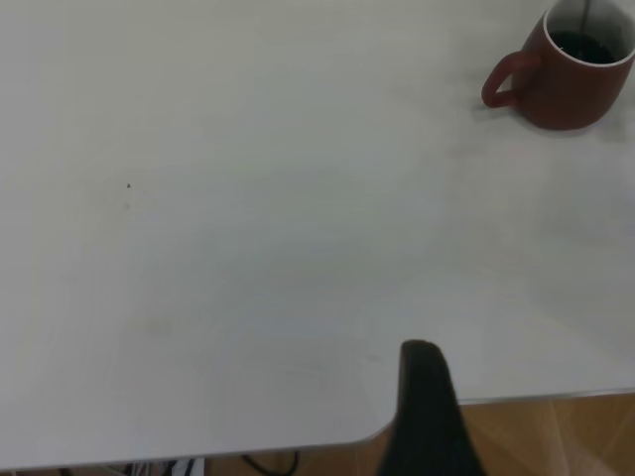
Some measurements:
How far back from the lens is the red cup? No need to be exact. 518 mm
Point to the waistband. I can't spot any waistband.
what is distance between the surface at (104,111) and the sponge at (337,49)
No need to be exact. I can't tell, because I don't see any sponge.
